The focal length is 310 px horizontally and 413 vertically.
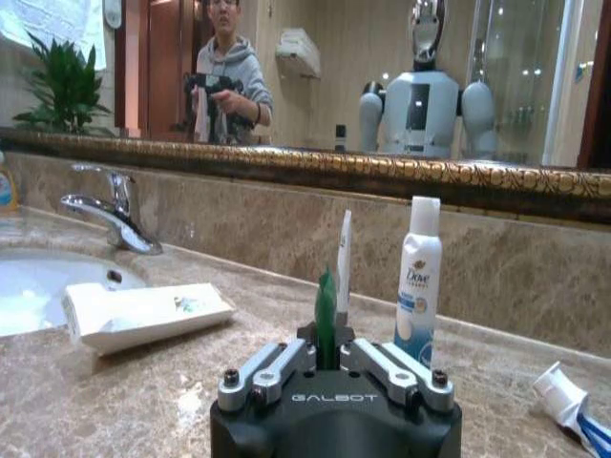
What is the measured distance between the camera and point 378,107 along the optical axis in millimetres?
1325

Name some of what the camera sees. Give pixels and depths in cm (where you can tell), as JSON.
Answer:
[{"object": "chrome faucet", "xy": [110, 213], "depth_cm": 60.0}, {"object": "dark green mini tube", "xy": [326, 306]}, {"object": "blue label", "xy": [407, 301], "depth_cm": 30.7}, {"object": "slim white vial", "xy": [343, 259], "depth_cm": 41.1}, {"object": "flat white bar", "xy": [143, 313], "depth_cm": 30.9}, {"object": "white-blue tube", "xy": [568, 401], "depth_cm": 26.1}]

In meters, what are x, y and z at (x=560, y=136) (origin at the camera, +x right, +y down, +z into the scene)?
(1.309, -0.380, 1.585)

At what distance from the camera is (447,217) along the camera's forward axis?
46.4 cm

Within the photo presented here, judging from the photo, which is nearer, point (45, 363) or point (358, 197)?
point (45, 363)

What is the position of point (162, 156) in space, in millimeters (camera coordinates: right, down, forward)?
(-324, -132, 698)

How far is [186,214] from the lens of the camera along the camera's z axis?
685 mm

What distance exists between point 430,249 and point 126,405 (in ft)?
0.921

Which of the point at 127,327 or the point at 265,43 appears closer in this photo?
the point at 127,327

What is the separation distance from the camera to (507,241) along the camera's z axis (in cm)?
43.3

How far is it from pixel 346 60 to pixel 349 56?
0.044m

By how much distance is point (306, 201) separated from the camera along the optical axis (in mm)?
562

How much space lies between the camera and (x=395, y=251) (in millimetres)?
499

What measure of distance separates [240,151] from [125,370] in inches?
15.16

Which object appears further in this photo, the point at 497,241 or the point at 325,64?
the point at 325,64

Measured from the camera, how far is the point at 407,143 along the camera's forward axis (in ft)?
3.983

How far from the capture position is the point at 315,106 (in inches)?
123.56

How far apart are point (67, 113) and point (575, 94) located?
2199 millimetres
